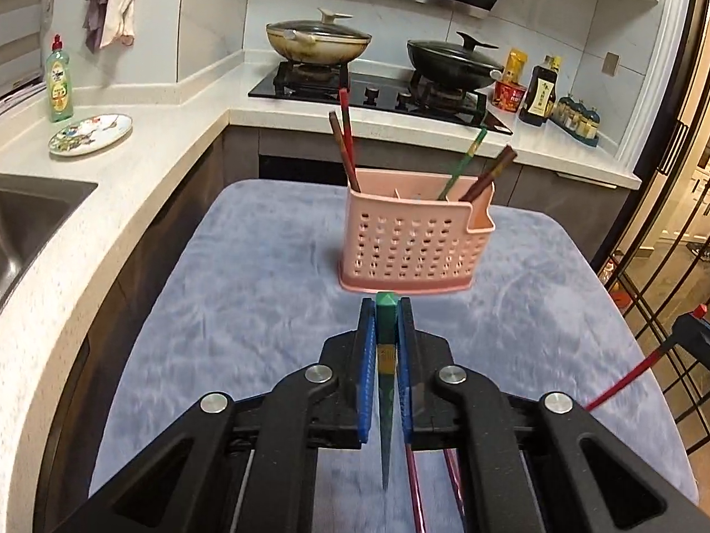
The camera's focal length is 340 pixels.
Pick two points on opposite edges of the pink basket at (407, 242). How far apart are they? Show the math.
Actual span ~ 15.7 cm
Edge pixels: (413, 293), (422, 173)
Span in pixels = sqrt((422 - 413)**2 + (293 - 173)**2) = 120 px
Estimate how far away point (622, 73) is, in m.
1.031
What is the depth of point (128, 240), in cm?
35.0
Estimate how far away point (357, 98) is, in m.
0.926
